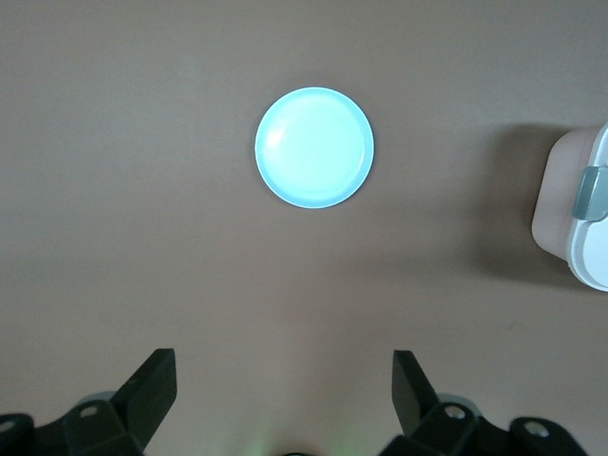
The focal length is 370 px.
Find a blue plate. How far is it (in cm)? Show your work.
Location: (313, 138)
Edges: (314, 87), (314, 207)
Span in pixels = 207 - 87 = 120 px
Actual span ≈ 18.3 cm
Distance from the camera = focal length × actual span / span in pixels = 370 × 18.3 / 120 = 56.4 cm
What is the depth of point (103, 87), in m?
0.579
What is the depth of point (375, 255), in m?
0.620
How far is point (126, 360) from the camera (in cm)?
66.7
